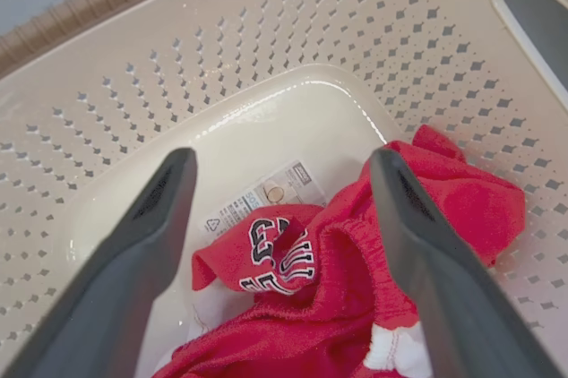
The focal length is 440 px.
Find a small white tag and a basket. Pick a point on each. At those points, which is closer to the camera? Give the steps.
Small white tag: at (290, 186), depth ≈ 30.1 cm
Basket: at (318, 32), depth ≈ 26.2 cm
Compare the depths: 26.2 < 30.1
Closer: basket
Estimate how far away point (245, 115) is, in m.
0.302
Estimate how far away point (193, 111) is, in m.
0.268
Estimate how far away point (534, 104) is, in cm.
21.8
